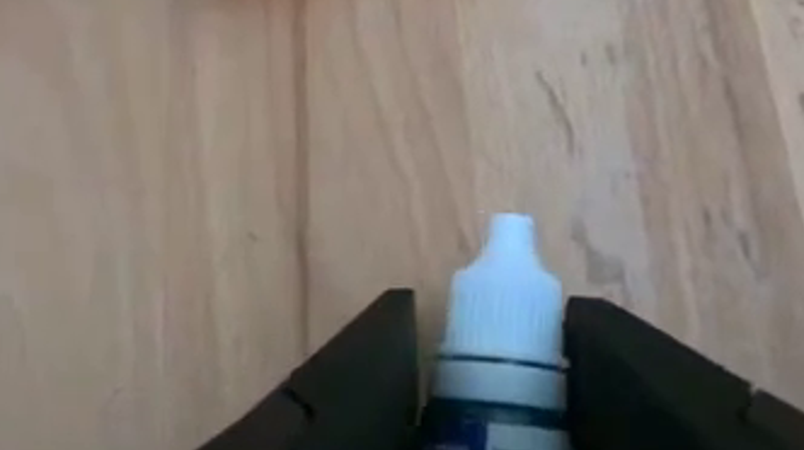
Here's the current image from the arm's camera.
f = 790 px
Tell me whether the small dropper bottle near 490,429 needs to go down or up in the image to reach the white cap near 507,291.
up
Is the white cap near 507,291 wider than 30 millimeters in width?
no
